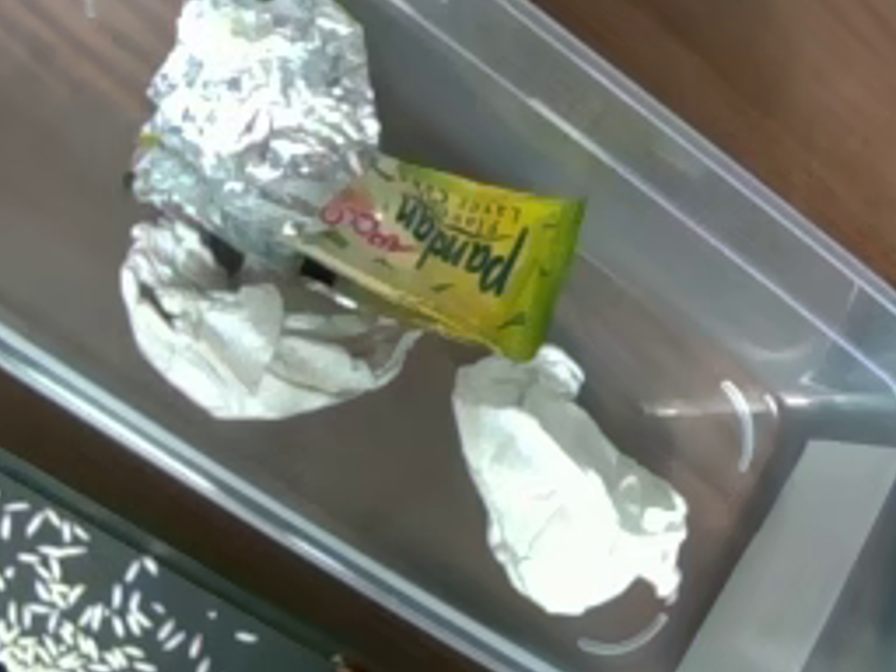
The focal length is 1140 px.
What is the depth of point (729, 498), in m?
0.39
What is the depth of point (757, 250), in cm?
31.4
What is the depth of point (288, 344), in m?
0.30
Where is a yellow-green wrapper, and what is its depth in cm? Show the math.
Position in the image: (456, 246)
Endpoints: (328, 207), (561, 285)
Apparent span = √((561 - 328)² + (285 - 207)²) = 246 px
Physical span ≈ 6.8 cm
Depth = focal length · physical span / apparent span = 1140 · 6.8 / 246 = 31.5 cm
